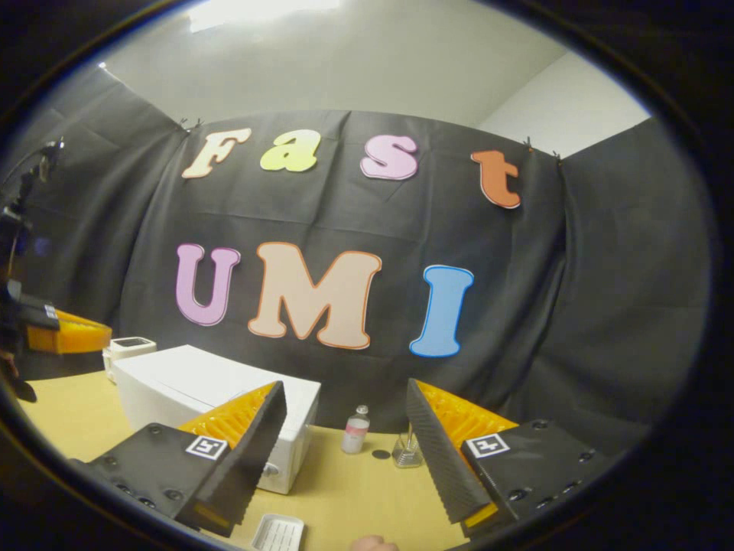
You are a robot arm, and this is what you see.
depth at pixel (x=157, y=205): 59.7 centimetres.
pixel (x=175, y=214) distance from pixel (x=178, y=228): 6.5 centimetres.
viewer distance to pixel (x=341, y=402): 61.0 centimetres.
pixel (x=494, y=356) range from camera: 60.7 centimetres.
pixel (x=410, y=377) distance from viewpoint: 62.1 centimetres.
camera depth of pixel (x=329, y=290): 62.1 centimetres.
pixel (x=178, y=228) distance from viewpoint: 61.9 centimetres.
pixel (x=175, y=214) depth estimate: 61.9 centimetres.
